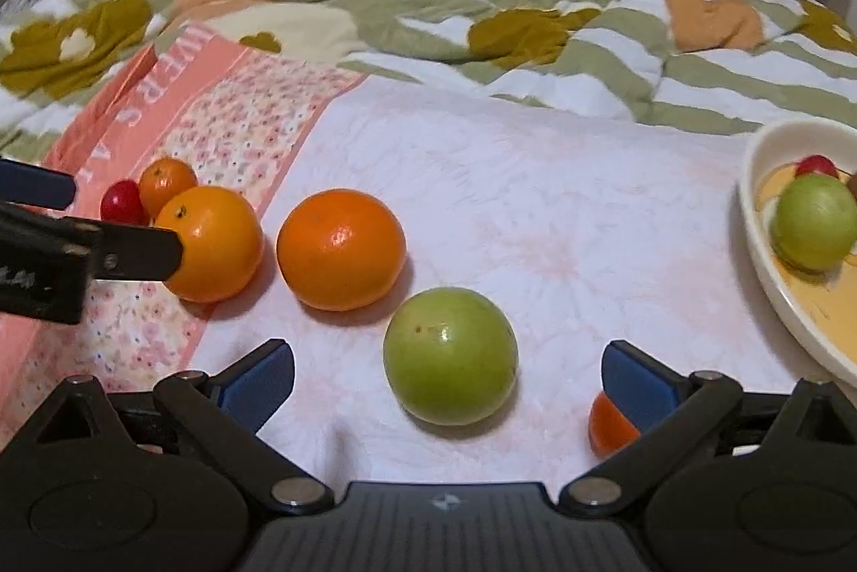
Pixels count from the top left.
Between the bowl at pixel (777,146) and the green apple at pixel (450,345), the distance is 24.4 cm.
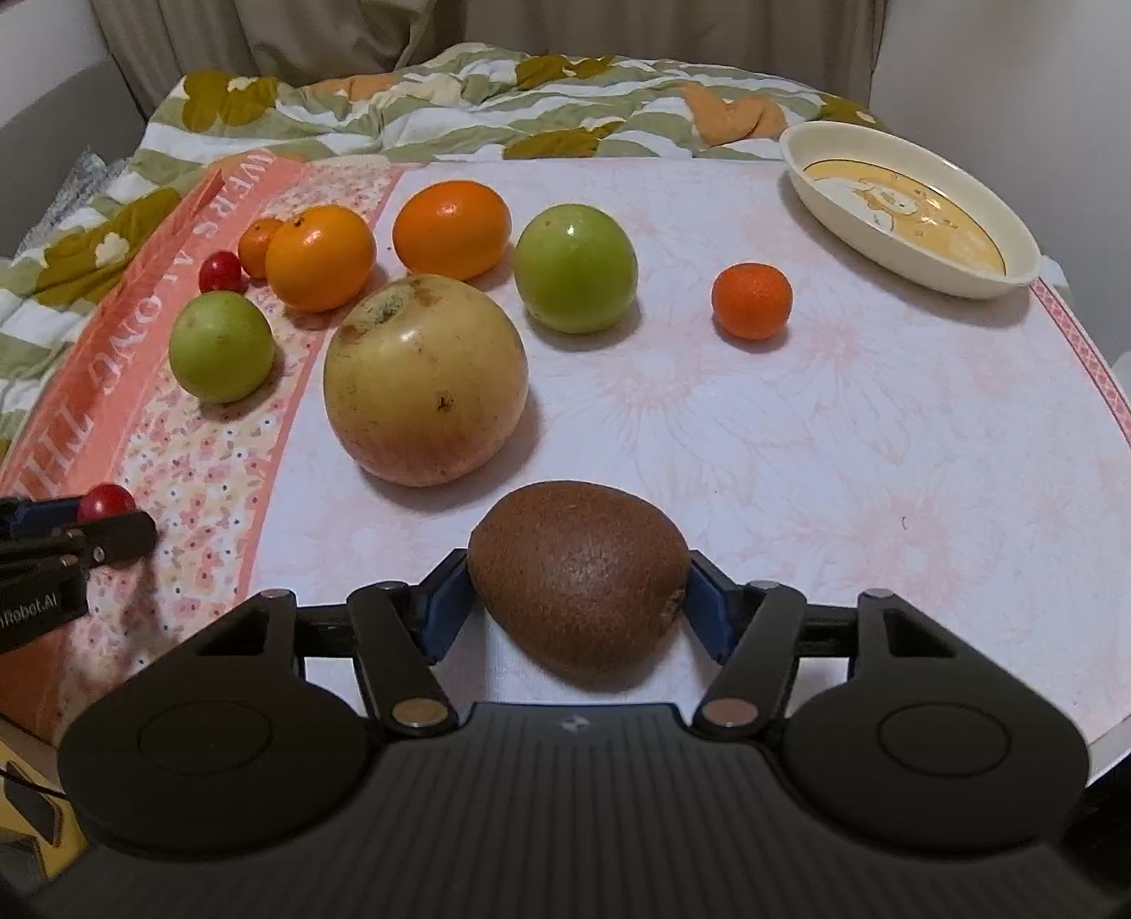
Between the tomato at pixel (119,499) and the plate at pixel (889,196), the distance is 48.6 cm.
